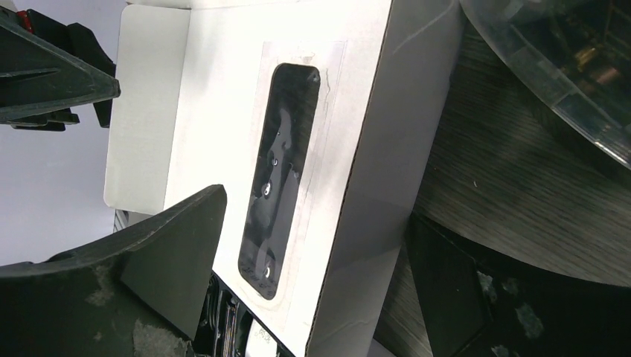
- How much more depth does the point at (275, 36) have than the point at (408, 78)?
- around 6.2 cm
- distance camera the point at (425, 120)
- around 14.5 cm
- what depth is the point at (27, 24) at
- around 26.1 cm
